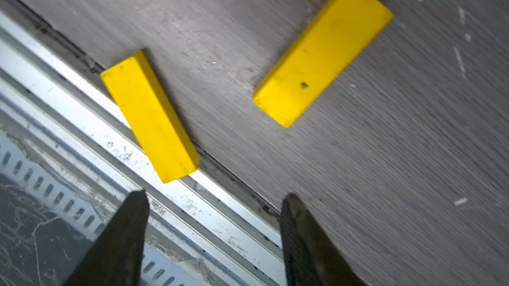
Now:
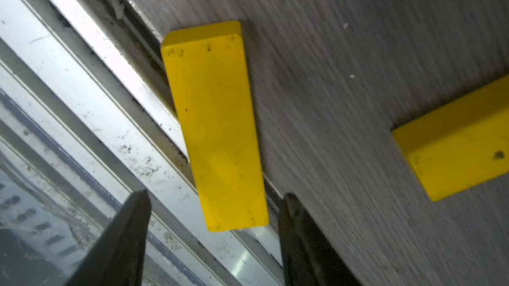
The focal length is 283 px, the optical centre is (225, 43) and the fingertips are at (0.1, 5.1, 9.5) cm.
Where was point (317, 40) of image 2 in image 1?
[185, 48]
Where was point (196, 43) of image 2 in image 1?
[116, 66]
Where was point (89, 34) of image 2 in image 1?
[76, 81]
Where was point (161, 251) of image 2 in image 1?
[155, 217]
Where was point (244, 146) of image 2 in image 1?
[159, 119]
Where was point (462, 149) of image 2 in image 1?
[281, 87]
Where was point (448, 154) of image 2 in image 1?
[275, 92]
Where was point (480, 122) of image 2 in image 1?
[281, 67]
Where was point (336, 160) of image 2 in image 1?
[231, 119]
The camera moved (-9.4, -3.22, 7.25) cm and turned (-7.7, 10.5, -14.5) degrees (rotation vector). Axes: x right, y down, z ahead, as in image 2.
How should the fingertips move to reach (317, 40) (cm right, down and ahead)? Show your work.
Same point in image 1: (185, 48)
Lens distortion: small
Without the rotation = (185, 48) rotated by (7.7, -10.5, 14.5) degrees = (135, -8)
Shift in x = 135 - 317 = -182 px
Pixels from centre = 135 - 225 = -90 px
Depth = (focal length × move right - pixels from centre × move ahead) / shift = (283 × (-9.4) - (-90) × 7.25) / (-182) = (-2660.2 - (-652.5)) / (-182) = -2007.7 / (-182) = 11.0 cm
Right of the camera = (x - centre x) × depth / focal length = (317 - 225) × 11.0 / 283 = 3.6 cm
Down from the camera = (y - centre y) × depth / focal length = (40 - 43) × 11.0 / 283 = -0.1 cm
From the fingertips = (right, down, depth) - fingertips = (3.6, -0.1, 11.0) - (0.1, 5.1, 9.5) = (3.5, -5.2, 1.5) cm
Between the fingers? no
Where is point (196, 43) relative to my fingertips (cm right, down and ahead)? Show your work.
Same point in image 1: (116, 66)
Lens distortion: small
Without the rotation = (116, 66) rotated by (7.7, -10.5, 14.5) degrees = (53, -9)
Shift in x = 53 - 196 = -143 px
Pixels from centre = 53 - 225 = -172 px
Depth = (focal length × move right - pixels from centre × move ahead) / shift = (283 × (-9.4) - (-172) × 7.25) / (-143) = (-2660.2 - (-1247)) / (-143) = -1413.2 / (-143) = 9.9 cm
Right of the camera = (x - centre x) × depth / focal length = (196 - 225) × 9.9 / 283 = -1.0 cm
Down from the camera = (y - centre y) × depth / focal length = (43 - 43) × 9.9 / 283 = 0.0 cm
From the fingertips = (right, down, depth) - fingertips = (-1.0, 0.0, 9.9) - (0.1, 5.1, 9.5) = (-1.1, -5.1, 0.4) cm
Between the fingers? no
